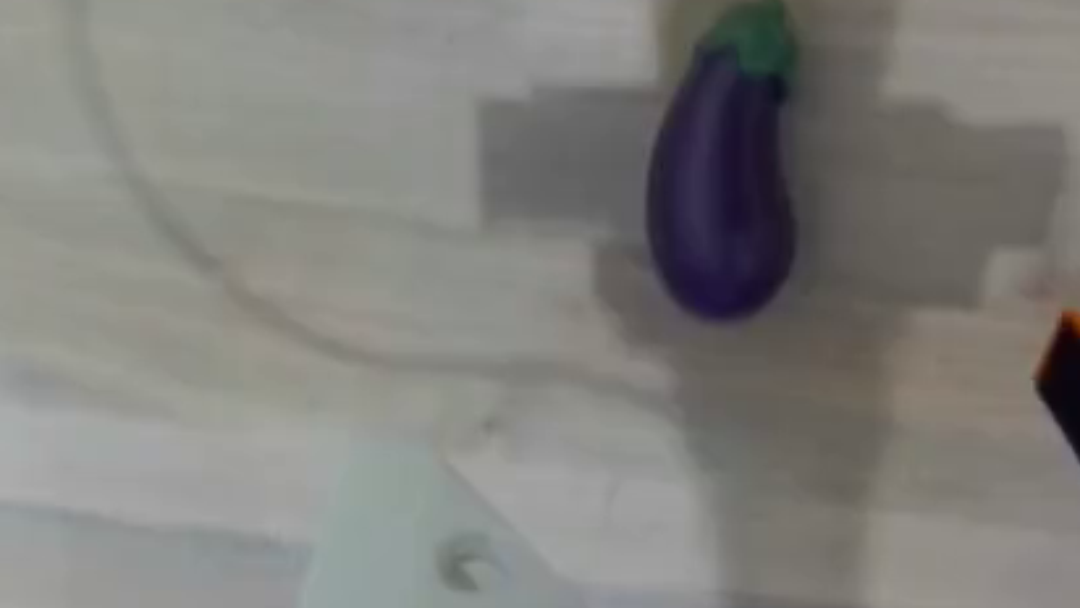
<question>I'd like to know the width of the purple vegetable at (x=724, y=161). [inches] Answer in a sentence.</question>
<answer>To fit around the purple vegetable at (x=724, y=161), the fingers should spread 1.5 inches.</answer>
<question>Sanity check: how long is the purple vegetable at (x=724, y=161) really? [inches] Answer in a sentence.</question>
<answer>The physical length of the purple vegetable at (x=724, y=161) comes to roughly 3.5 inches.</answer>
